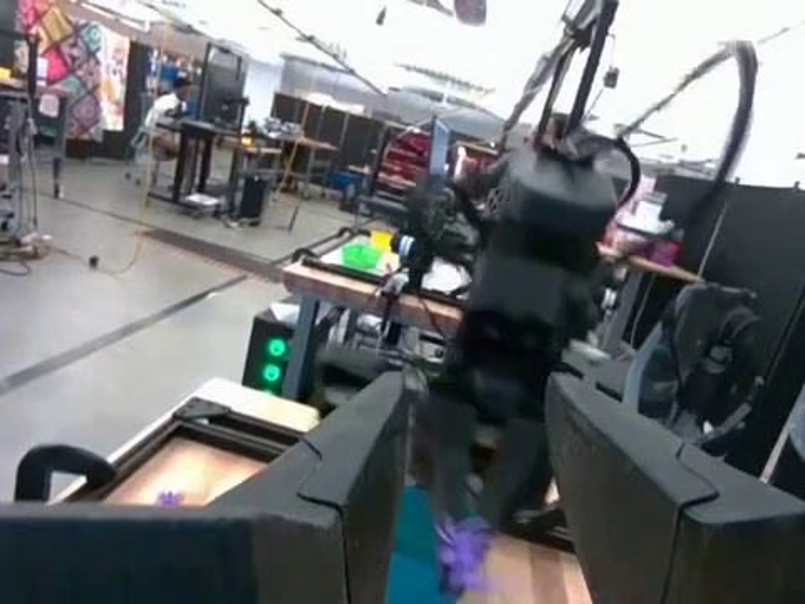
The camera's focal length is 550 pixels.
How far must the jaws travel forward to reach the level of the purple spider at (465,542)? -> Approximately 7.2 cm
